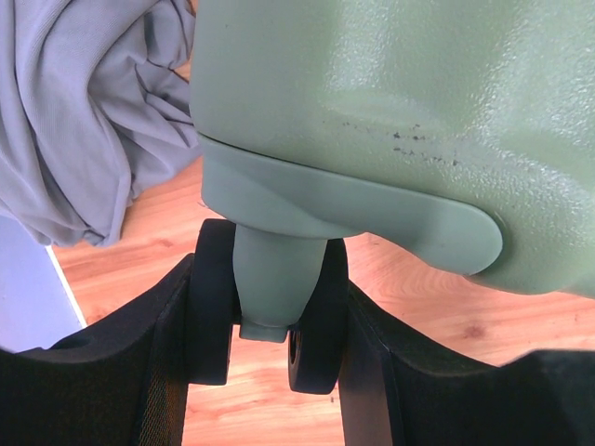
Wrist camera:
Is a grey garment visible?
yes
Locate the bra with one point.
I can't tell, because I don't see any bra.
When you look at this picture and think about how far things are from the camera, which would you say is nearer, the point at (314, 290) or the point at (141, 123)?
the point at (314, 290)
